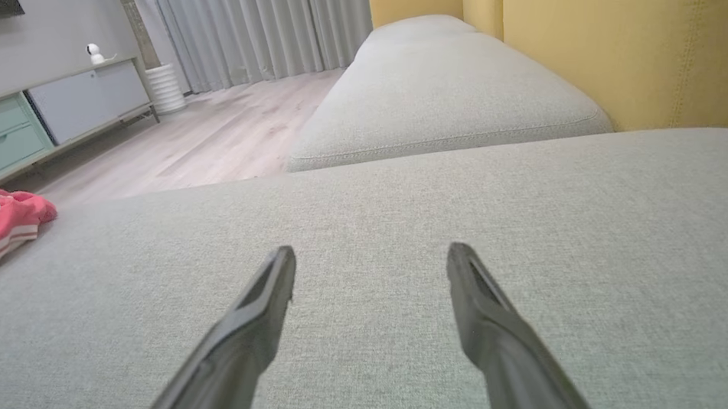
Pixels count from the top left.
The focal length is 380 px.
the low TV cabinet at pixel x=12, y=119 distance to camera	188 centimetres
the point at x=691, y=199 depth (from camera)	27 centimetres
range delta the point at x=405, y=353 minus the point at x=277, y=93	-292 centimetres
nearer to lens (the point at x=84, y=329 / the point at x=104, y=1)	The point at x=84, y=329
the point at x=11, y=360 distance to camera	25 centimetres
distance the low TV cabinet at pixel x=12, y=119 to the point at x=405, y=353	252 centimetres
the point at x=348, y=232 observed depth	30 centimetres
